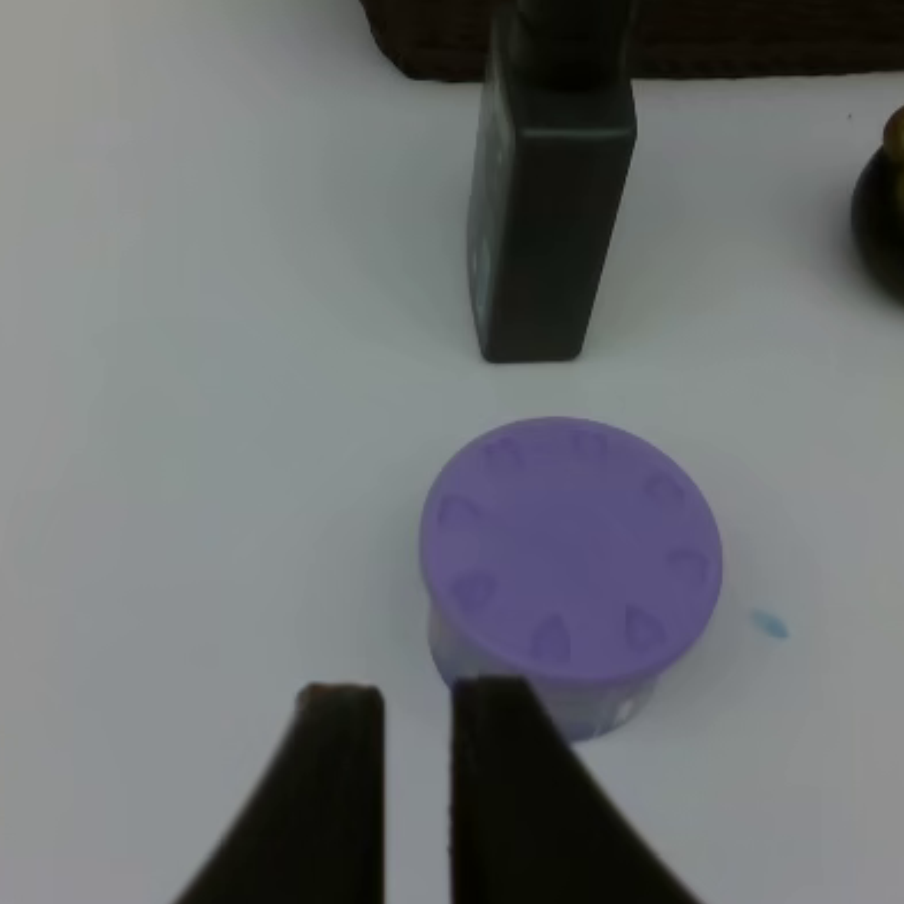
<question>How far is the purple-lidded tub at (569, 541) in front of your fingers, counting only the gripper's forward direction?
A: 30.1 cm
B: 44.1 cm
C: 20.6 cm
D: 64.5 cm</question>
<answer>C</answer>
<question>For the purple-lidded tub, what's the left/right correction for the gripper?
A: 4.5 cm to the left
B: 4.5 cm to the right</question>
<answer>B</answer>
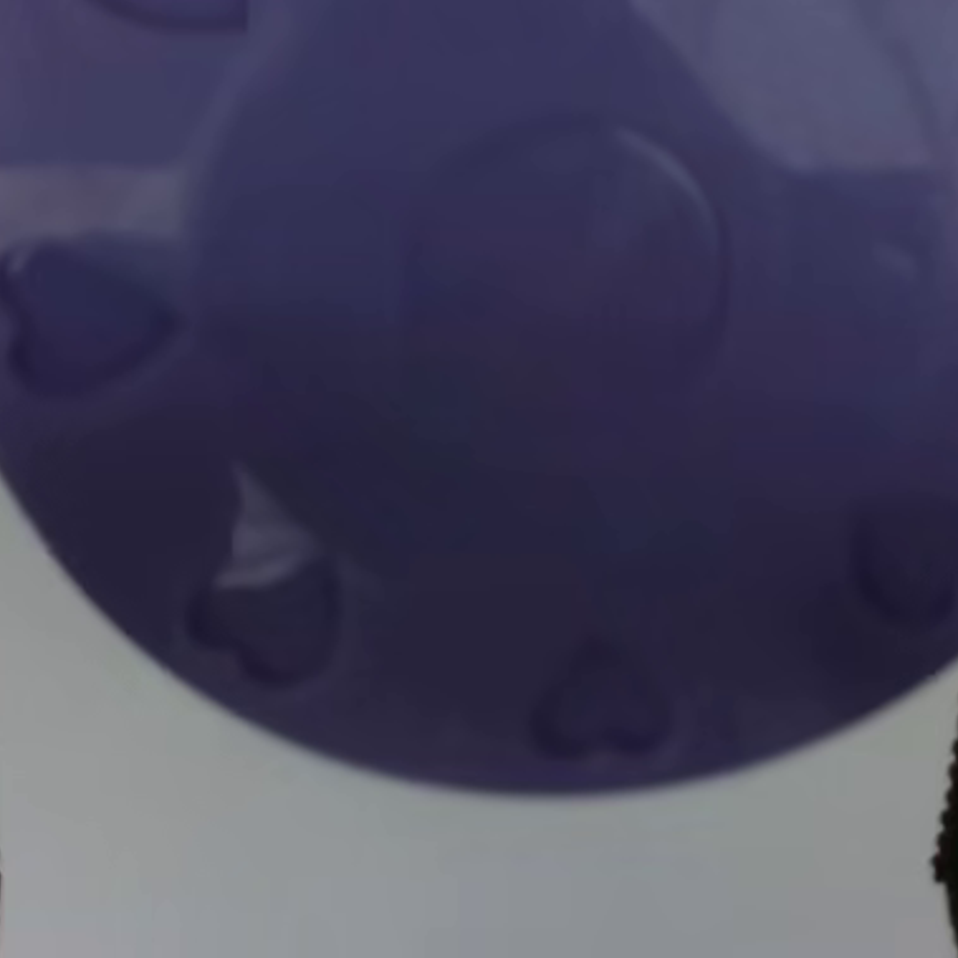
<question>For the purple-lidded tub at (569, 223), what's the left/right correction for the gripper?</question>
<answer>0.5 cm to the right</answer>
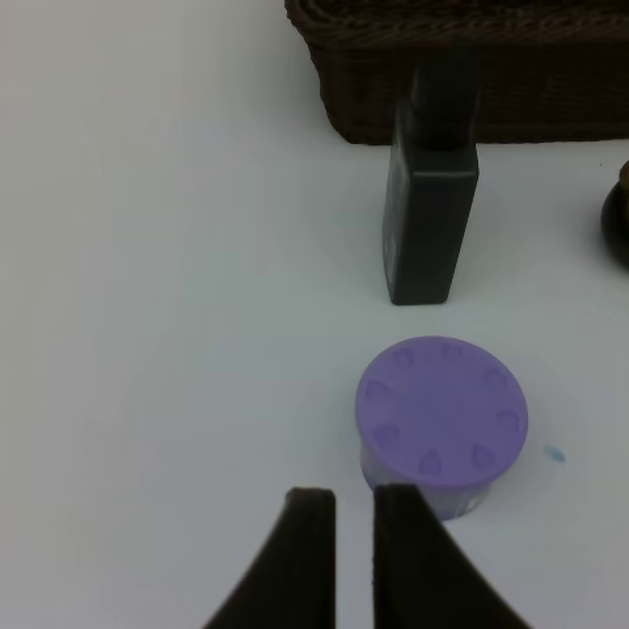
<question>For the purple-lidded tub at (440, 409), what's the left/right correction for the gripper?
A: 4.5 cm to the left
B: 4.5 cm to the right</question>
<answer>B</answer>
